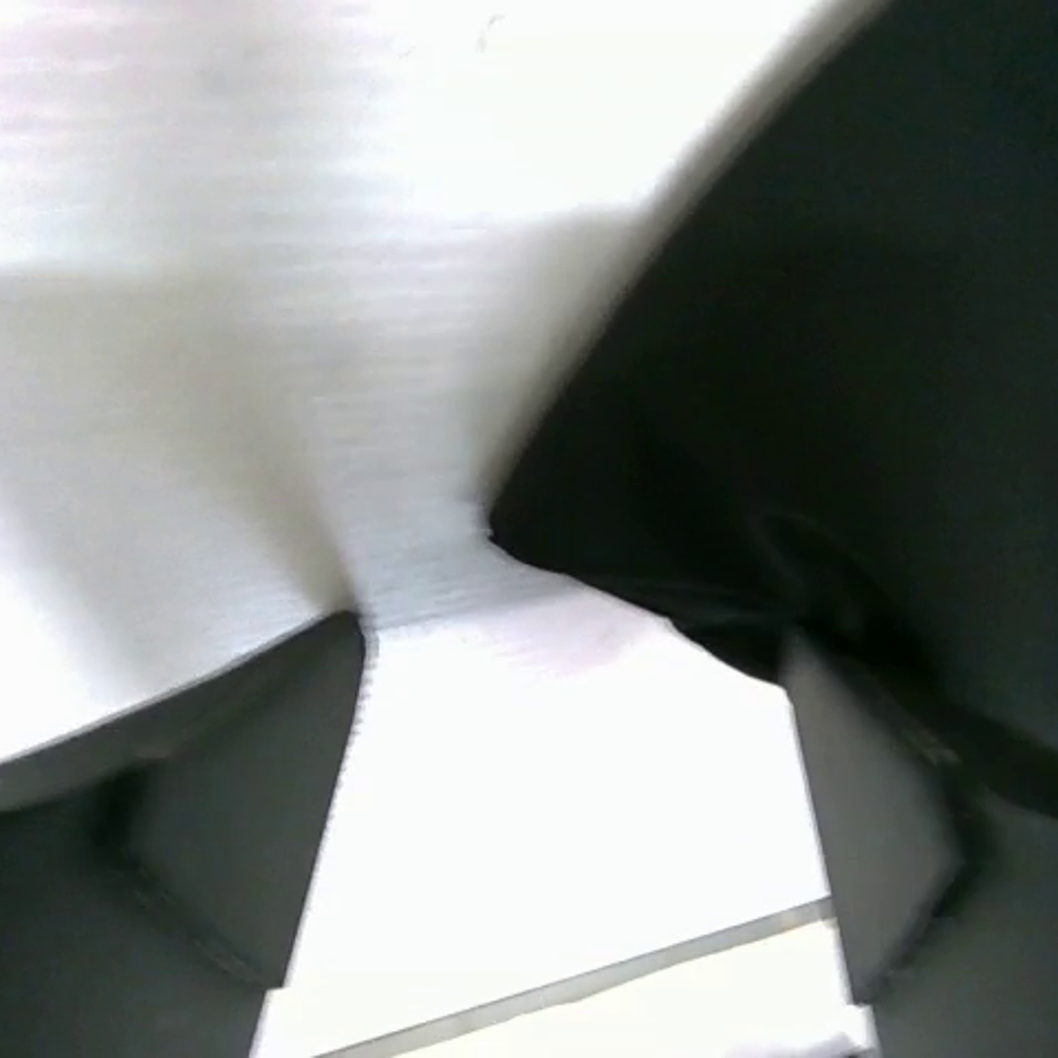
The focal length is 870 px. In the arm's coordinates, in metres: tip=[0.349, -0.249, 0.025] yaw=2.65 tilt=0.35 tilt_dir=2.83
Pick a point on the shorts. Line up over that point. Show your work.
Shorts: at (975, 397)
Spot straight below the gripper: (549, 581)
Error right in the picture ≈ 0.062 m
Error up in the picture ≈ 0.041 m
Picture right, in the arm's axes = (cos(yaw), sin(yaw)) = (cos(2.65), sin(2.65)) = (-0.882, 0.472)
Picture up, in the arm's axes = (-sin(yaw), cos(yaw)) = (-0.472, -0.882)
Move = error right * picture right + error up * picture up = 0.062 * (-0.882, 0.472) + 0.041 * (-0.472, -0.882) = (-0.074, -0.007) m
Goal = tip + move = (0.349, -0.249) + (-0.074, -0.007) = (0.275, -0.256) m
Length of the move = sqrt((-0.074)^2 + (-0.007)^2) = 0.074 m
Lined up to begin with (within 0.02 m)? 0.074 >= 0.02, so no
